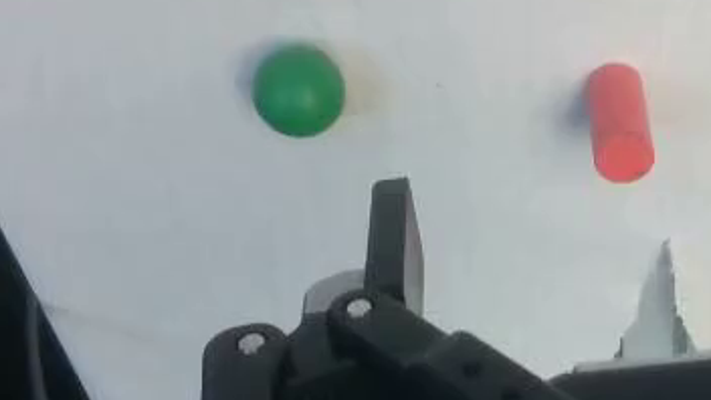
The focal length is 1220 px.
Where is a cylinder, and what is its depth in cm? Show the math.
Position in the image: (619, 120)
Edge pixels: (591, 126), (647, 119)
Apparent size = √((647 − 591)² + (126 − 119)²) = 56 px
Actual size ≈ 2.7 cm
Distance from the camera = focal length × actual size / apparent size = 1220 × 2.7 / 56 = 58.8 cm
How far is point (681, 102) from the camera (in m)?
0.63
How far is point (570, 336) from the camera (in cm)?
75.7
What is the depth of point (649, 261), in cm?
70.8
